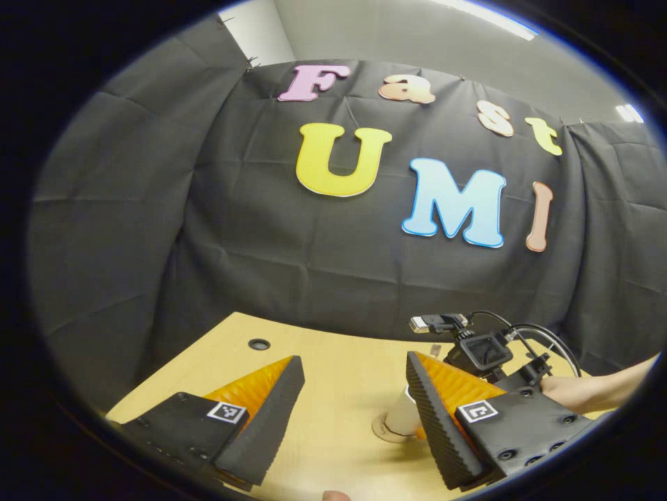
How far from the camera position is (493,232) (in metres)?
0.723

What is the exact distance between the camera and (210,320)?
0.876 meters

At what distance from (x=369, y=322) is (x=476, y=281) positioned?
0.464m

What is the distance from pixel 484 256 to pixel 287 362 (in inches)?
34.27

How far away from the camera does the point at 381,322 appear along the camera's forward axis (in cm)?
78.4

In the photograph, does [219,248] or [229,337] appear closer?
[229,337]

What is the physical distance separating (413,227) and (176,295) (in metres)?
1.140

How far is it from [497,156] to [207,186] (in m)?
1.301

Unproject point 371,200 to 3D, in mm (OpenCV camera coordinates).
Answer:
(134, -205, 774)

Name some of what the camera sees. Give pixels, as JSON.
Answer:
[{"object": "coaster", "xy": [381, 427]}]

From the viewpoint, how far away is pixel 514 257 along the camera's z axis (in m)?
0.710

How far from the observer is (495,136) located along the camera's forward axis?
0.694m

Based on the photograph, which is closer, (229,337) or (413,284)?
(229,337)

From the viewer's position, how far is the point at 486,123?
697 millimetres

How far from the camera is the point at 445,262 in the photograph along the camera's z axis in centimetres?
75.2

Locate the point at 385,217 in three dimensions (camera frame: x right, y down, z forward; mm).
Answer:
(184, -136, 772)

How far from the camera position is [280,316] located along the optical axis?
0.827m
